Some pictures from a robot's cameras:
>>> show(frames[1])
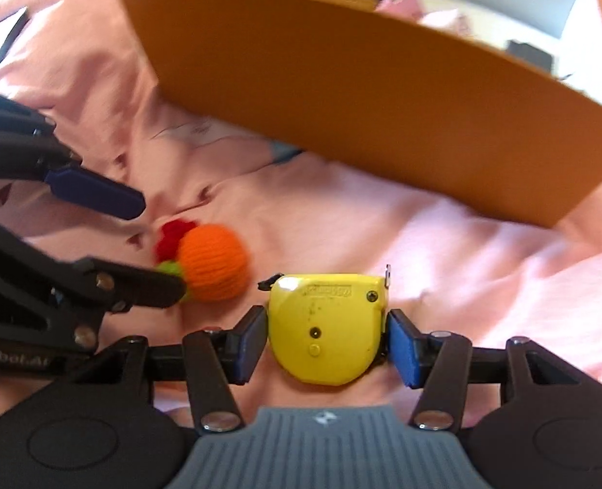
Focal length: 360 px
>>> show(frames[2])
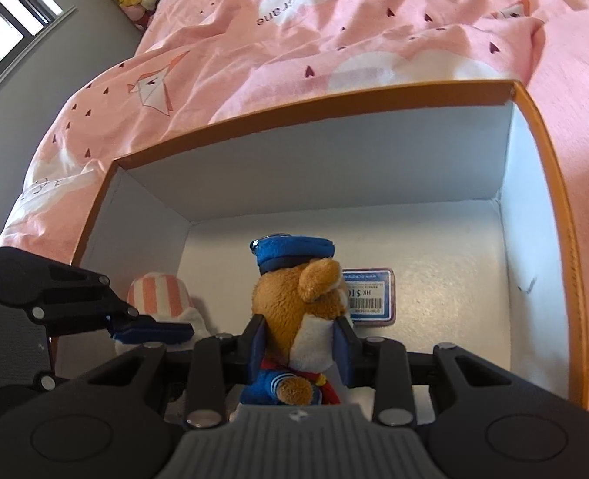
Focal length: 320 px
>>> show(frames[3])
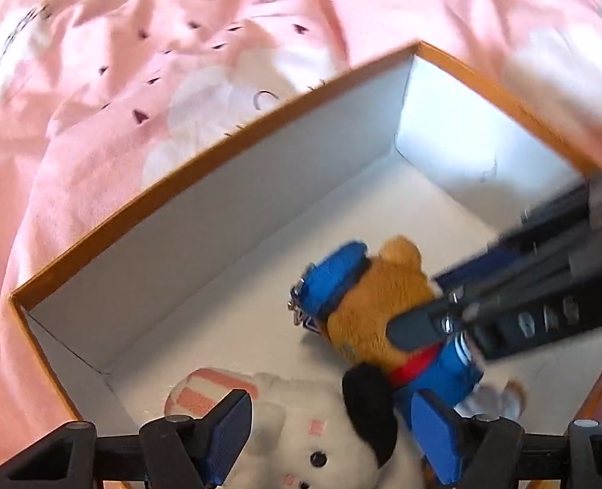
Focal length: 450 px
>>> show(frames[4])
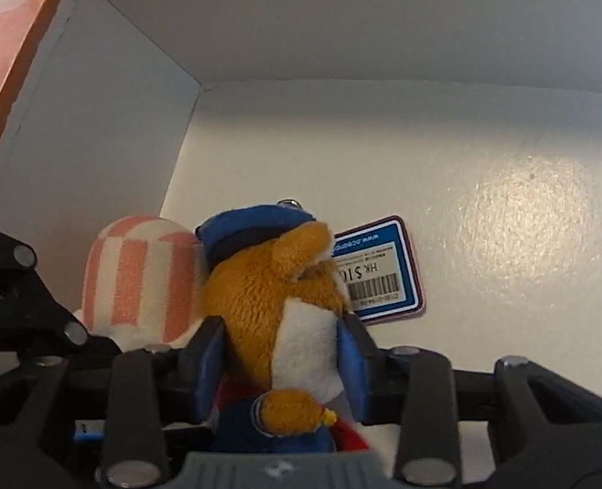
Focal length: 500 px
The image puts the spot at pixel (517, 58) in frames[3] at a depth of 34.9cm.
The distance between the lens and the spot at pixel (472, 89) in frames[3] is 27.3cm.
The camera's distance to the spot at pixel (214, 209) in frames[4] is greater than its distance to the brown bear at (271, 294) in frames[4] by 10.8cm.
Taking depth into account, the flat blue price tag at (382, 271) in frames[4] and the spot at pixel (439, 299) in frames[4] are 2.5cm apart.
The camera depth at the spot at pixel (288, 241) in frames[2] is 15.7cm.
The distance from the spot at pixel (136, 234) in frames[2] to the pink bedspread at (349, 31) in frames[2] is 34.4cm.
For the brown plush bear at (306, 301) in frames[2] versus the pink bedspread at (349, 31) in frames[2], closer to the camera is the brown plush bear.
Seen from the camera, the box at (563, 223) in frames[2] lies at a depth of 9.4cm.
